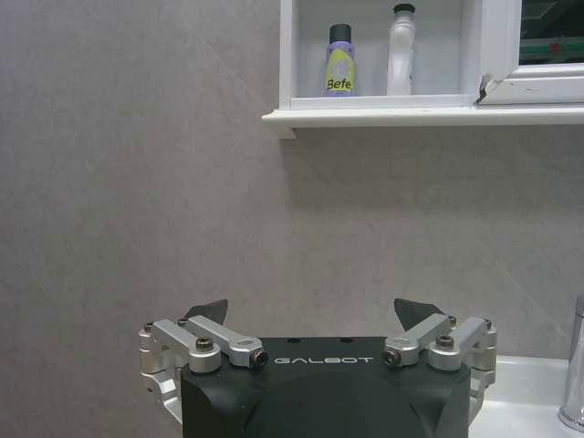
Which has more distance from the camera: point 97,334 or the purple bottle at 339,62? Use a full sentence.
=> Looking at the purple bottle at 339,62 and point 97,334, the one further back is point 97,334.
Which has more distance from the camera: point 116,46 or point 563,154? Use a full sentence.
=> Looking at point 563,154 and point 116,46, the one further back is point 116,46.
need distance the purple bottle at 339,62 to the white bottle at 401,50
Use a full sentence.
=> In the real scene, the purple bottle at 339,62 and the white bottle at 401,50 are separated by 0.092 m, point to point.
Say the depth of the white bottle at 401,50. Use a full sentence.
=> Looking through the camera, the white bottle at 401,50 is about 0.535 m away.
